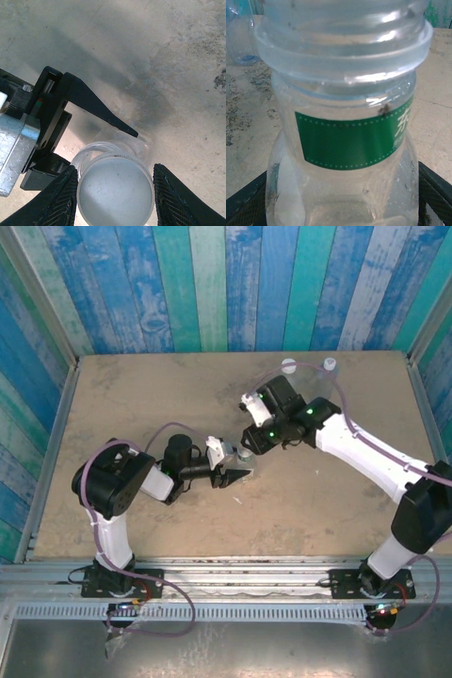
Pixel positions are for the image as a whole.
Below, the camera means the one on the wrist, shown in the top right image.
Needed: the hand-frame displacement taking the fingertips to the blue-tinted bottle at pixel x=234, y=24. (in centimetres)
17.9 centimeters to the left / 4.6 centimeters up / 26.4 centimeters forward
